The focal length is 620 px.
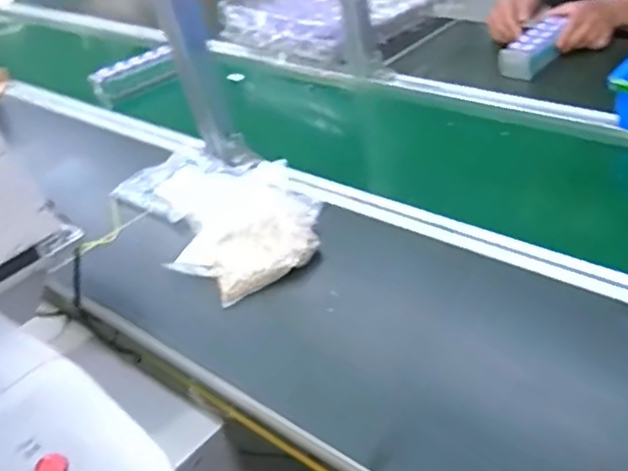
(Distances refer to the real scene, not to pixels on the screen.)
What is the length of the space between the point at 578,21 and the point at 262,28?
659mm

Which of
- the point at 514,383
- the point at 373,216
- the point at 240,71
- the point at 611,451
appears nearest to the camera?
the point at 611,451

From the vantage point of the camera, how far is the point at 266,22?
1.39m

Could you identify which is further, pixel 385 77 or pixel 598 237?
pixel 385 77

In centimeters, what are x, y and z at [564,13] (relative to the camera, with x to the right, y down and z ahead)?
(48.5, -43.0, 117.1)

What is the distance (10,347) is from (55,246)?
12.0 centimetres

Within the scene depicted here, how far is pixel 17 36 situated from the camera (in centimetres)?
233.3

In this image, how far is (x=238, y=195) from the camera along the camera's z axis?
82.4 centimetres

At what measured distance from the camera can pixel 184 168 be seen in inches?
40.51

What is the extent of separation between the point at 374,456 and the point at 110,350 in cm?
38.9

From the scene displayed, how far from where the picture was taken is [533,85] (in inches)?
48.41

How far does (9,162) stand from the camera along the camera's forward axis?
722 mm

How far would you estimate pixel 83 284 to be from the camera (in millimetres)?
849

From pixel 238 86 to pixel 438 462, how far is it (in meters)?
0.92

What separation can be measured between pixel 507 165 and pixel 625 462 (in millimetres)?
525

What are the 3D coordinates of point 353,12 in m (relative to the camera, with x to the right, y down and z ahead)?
(0.081, -0.422, 1.218)

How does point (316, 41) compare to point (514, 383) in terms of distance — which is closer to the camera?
point (514, 383)

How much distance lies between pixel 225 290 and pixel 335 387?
0.901 feet

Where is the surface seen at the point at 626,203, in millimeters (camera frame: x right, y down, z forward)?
(478, -51, 894)

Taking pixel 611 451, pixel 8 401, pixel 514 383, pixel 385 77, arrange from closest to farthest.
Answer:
pixel 8 401 → pixel 611 451 → pixel 514 383 → pixel 385 77

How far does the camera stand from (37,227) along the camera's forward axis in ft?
2.48

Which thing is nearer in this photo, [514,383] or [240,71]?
[514,383]

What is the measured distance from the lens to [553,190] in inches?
38.42
